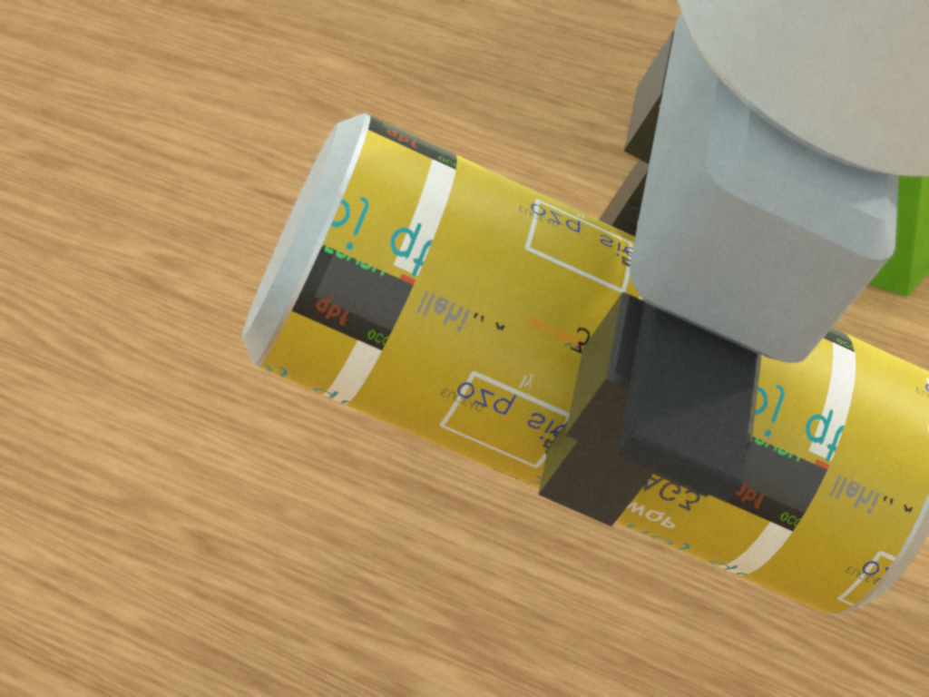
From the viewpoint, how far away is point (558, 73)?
266.0cm

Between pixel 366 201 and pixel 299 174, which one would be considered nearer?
pixel 366 201

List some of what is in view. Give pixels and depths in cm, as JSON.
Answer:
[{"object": "can", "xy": [501, 333], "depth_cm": 37.2}]

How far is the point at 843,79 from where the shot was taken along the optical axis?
1.011 feet

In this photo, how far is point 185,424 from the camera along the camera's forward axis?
81.33 inches

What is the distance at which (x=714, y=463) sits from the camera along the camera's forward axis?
0.321m

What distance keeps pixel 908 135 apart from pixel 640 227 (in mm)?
49

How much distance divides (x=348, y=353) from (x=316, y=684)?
55.86 inches

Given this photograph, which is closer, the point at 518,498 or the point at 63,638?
the point at 63,638

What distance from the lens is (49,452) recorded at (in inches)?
80.07

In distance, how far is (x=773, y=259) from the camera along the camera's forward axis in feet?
1.053

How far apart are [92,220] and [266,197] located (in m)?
0.205

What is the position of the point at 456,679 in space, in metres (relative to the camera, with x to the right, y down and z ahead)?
(-0.007, 0.286, 1.760)

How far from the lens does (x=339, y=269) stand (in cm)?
36.7

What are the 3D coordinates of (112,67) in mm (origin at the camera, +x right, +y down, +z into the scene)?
(-467, -373, 2706)

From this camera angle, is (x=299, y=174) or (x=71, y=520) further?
(x=299, y=174)

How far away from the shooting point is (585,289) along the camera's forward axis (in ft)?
1.235

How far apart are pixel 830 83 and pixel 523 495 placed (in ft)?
5.450
